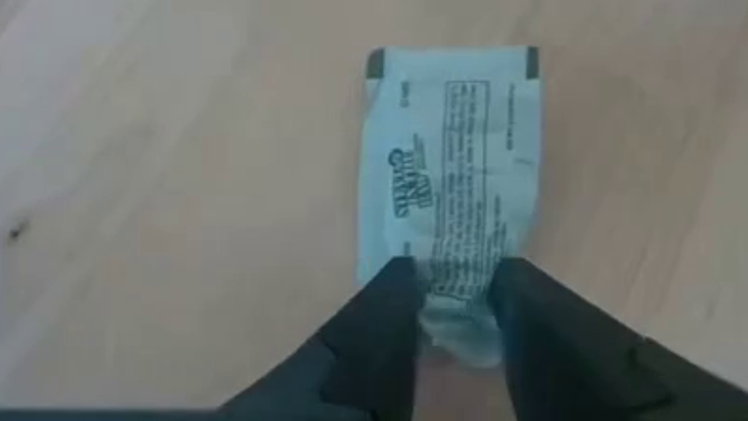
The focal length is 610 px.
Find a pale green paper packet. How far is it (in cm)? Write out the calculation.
Location: (448, 162)
Endpoints: (440, 344), (455, 50)
Apparent size = √((455 − 440)² + (344 − 50)²) = 294 px
Real size ≈ 5.6 cm
Depth = focal length × real size / apparent size = 610 × 5.6 / 294 = 11.6 cm
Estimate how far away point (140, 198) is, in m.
0.113
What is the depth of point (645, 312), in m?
0.109
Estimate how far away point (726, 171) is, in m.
0.117
